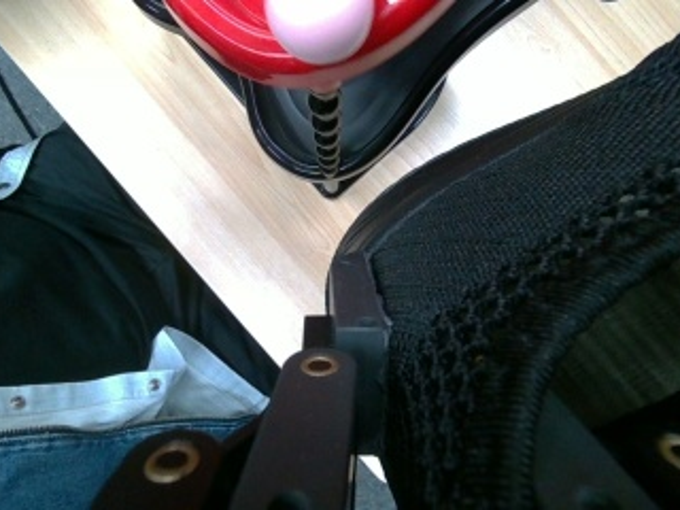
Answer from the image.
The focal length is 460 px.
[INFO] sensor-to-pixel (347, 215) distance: 47.0 centimeters
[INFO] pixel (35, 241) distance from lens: 48.1 centimeters
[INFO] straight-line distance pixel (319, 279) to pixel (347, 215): 7.0 centimeters
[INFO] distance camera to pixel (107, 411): 42.9 centimeters
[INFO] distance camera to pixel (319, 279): 46.9 centimeters
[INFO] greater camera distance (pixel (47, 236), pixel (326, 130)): pixel (47, 236)
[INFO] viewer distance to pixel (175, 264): 54.7 centimeters
